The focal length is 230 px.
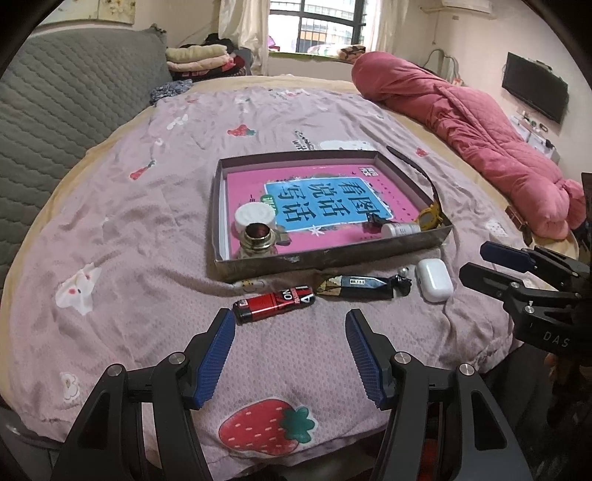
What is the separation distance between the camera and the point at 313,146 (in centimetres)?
46.7

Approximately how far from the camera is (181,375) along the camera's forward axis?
0.07 metres

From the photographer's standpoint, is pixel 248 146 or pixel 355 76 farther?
pixel 355 76

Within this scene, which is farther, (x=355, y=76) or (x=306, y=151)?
(x=355, y=76)

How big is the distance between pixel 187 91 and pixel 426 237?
1.48 meters

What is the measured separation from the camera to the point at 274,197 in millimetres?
322

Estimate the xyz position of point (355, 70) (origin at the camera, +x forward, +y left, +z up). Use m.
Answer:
(0.837, -0.318, 0.920)

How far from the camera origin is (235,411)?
0.15 m

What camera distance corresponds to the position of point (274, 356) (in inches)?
7.09

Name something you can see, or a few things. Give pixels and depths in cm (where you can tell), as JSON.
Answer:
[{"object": "shallow box", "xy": [333, 259], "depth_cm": 23.5}, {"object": "pink quilt", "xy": [481, 137]}, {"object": "red lighter", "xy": [273, 306], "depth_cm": 20.8}, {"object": "bedspread", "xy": [147, 230], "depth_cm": 26.4}]

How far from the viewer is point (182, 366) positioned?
0.07m

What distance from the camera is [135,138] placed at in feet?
1.53

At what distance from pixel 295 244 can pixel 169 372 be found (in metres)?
0.21

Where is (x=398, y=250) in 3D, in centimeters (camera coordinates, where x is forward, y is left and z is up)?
(25.7, -12.9, 0.4)

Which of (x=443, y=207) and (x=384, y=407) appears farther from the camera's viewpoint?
(x=443, y=207)

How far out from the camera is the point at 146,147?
0.43 meters

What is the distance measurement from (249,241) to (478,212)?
1.497 ft

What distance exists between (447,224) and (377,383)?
0.29 metres
